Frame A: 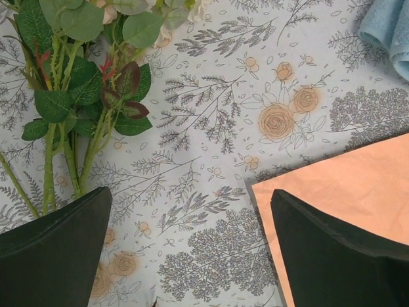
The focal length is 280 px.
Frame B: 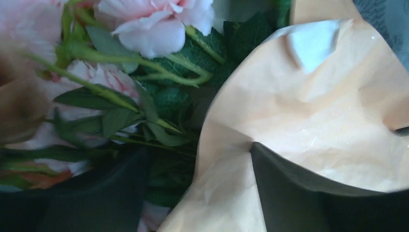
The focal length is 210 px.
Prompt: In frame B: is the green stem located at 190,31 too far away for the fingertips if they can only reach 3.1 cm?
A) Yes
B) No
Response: A)

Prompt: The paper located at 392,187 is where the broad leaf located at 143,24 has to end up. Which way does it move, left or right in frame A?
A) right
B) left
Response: A)

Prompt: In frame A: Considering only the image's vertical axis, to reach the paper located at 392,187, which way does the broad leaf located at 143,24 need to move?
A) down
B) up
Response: A)

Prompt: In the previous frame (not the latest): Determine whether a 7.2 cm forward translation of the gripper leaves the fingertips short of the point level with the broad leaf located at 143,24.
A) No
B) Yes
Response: B)

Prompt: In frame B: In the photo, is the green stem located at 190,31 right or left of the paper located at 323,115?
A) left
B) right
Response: A)

